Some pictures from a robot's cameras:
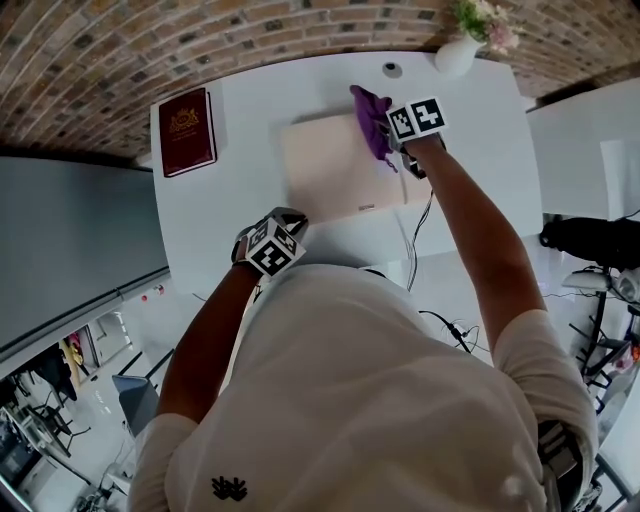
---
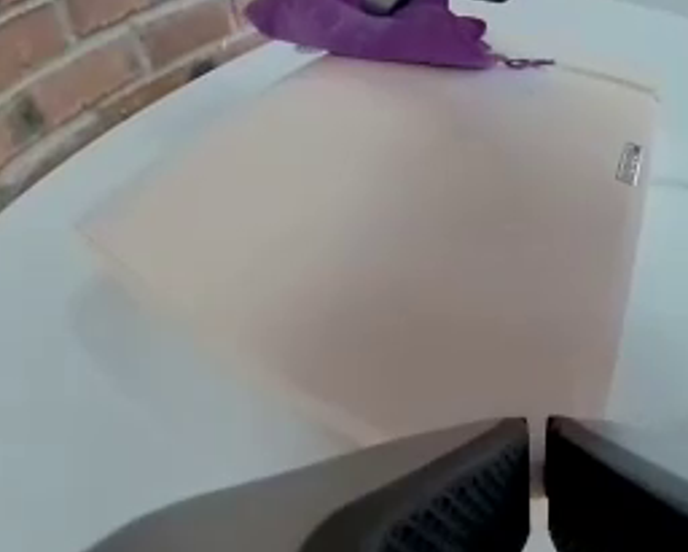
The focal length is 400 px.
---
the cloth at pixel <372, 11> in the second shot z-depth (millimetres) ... 263
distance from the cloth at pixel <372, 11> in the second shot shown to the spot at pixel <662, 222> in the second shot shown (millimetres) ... 254
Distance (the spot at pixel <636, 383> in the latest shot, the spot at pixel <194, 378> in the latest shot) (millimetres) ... 217
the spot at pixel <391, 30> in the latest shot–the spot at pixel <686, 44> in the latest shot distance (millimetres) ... 506
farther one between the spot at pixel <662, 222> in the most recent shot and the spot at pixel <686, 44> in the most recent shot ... spot at pixel <686, 44> in the most recent shot
